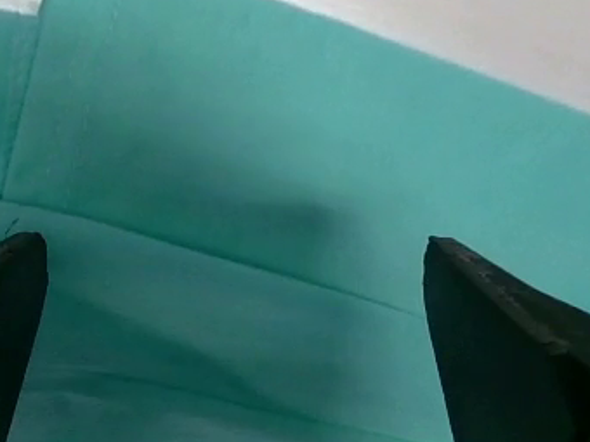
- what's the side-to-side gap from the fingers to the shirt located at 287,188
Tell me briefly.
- Looks like 1.4 cm to the right.
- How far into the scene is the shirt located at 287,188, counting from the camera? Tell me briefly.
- 18.7 cm from the camera.
